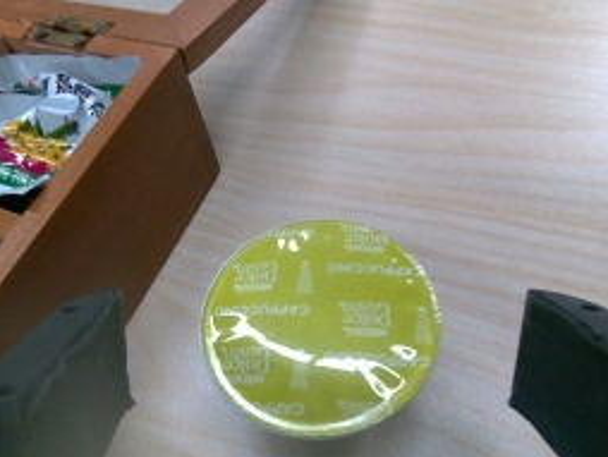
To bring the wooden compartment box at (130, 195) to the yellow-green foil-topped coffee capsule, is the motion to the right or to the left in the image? right
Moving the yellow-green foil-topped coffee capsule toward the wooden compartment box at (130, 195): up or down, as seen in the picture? up
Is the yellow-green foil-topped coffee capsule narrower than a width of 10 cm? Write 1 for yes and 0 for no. 1
